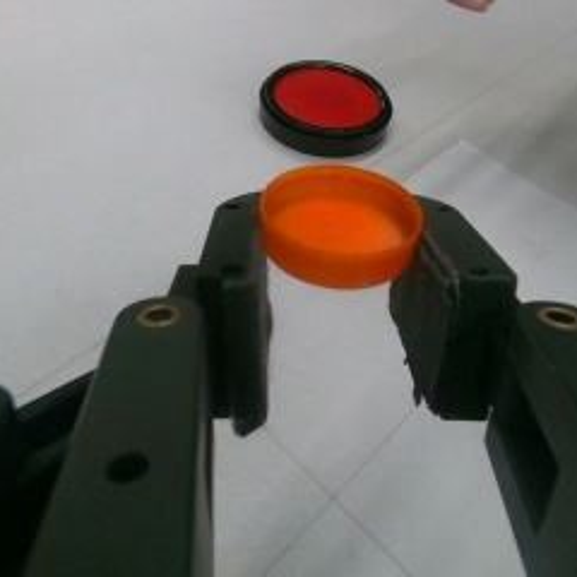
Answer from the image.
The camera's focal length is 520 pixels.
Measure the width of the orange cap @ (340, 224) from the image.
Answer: 0.031 m
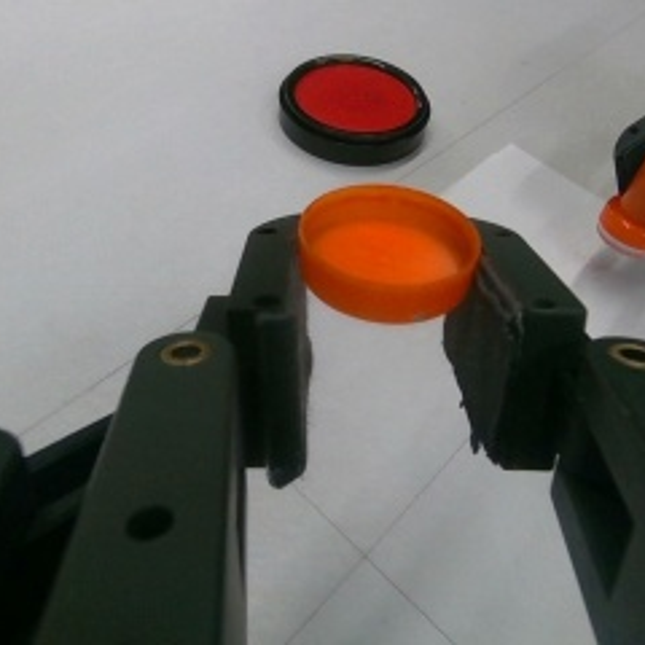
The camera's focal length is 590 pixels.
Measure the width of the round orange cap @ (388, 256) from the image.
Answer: 0.032 m
